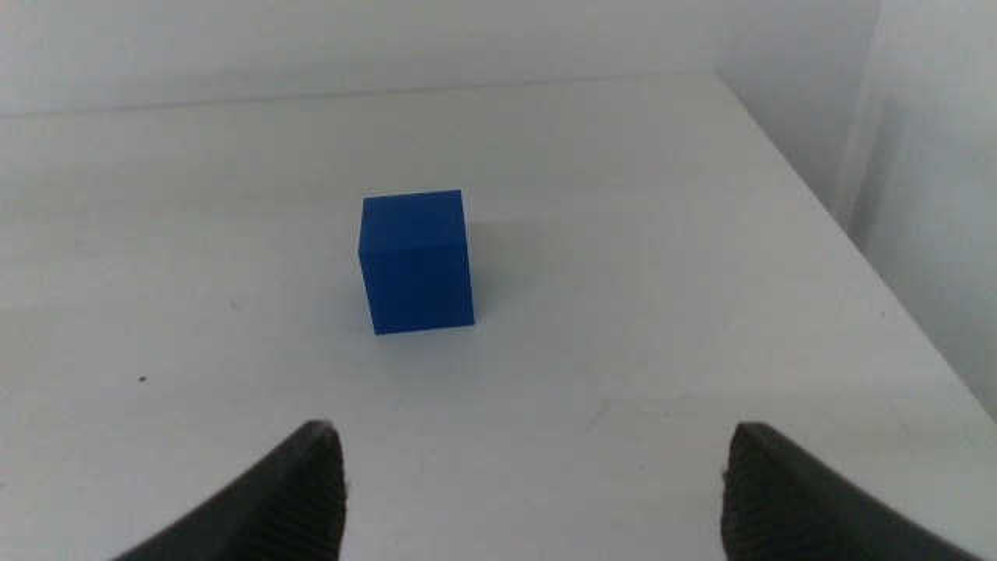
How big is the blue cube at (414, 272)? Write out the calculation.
Actual span ~ 6.8 cm
Opposite edges: (407, 195), (420, 329)
Apparent span = sqrt((420 - 407)**2 + (329 - 195)**2) = 135 px
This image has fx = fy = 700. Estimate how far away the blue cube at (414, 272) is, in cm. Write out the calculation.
Depth = focal length * actual span / apparent span = 700 * 6.8 / 135 = 35.3 cm
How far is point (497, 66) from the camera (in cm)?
61.4
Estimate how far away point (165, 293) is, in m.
0.393
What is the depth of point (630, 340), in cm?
34.1
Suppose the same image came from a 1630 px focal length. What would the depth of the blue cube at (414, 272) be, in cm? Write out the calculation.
Depth = focal length * actual span / apparent span = 1630 * 6.8 / 135 = 82.1 cm
